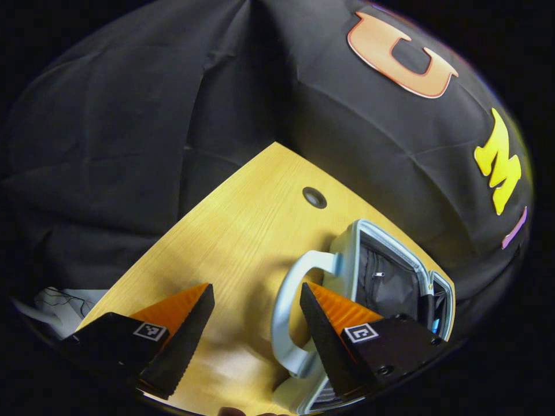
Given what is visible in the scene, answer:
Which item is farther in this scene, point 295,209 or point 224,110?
point 224,110

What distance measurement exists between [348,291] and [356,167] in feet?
1.12

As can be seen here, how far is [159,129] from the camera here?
32.1 cm

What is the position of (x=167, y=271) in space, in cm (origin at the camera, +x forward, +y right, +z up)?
(13.4, -9.8, -6.5)

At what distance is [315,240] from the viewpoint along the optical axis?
0.26 m

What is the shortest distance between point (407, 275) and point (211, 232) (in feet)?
0.99

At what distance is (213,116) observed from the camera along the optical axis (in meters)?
0.38

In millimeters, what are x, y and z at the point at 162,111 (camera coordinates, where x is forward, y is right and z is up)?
(294, -248, 245)

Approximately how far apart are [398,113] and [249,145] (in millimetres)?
374

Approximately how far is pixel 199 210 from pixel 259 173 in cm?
13.6

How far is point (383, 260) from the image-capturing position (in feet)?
0.76

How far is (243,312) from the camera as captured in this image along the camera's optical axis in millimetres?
145

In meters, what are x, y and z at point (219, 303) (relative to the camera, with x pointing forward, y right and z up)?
(0.141, -0.051, -0.099)

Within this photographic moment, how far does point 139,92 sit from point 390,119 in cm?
53.4

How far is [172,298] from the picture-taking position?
0.320ft

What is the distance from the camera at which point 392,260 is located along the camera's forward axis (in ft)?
0.76

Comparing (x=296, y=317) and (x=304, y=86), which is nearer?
(x=296, y=317)

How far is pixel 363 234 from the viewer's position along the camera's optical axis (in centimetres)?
22.3

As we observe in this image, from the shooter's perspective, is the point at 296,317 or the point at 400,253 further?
the point at 400,253

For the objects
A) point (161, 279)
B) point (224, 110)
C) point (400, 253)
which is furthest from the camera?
point (224, 110)

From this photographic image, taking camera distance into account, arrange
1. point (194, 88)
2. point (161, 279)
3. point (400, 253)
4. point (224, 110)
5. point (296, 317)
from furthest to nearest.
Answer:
point (224, 110)
point (194, 88)
point (400, 253)
point (296, 317)
point (161, 279)

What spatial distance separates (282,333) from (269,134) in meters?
0.43

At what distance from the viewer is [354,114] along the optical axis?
32.0 cm
